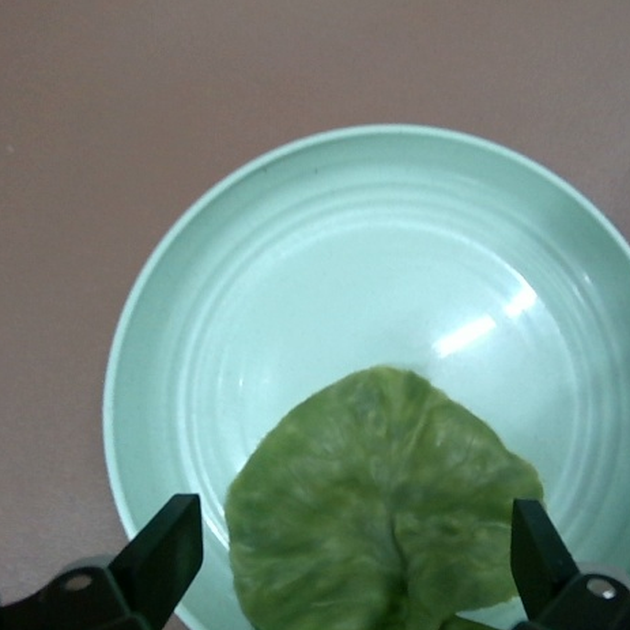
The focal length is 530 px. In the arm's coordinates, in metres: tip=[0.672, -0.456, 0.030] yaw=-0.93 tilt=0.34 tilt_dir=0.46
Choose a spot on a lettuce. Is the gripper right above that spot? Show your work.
Lettuce: pixel (380, 515)
Spot straight below the gripper: (357, 515)
Offset right in the picture ≈ 0.009 m
Offset up in the picture ≈ 0.000 m
Picture right, in the arm's axes = (cos(yaw), sin(yaw)) = (cos(-0.93), sin(-0.93)) = (0.598, -0.802)
Picture up, in the arm's axes = (-sin(yaw), cos(yaw)) = (0.802, 0.598)
Move = offset right × picture right + offset up × picture up = 0.009 × (0.598, -0.802) + 0.000 × (0.802, 0.598) = (0.005, -0.007) m
New position = tip + move = (0.672, -0.456) + (0.005, -0.007) = (0.677, -0.463) m
Distance to move = √(0.005² + (-0.007)²) = 0.009 m
Lined up (within 0.02 m)? 0.009 < 0.02, so yes
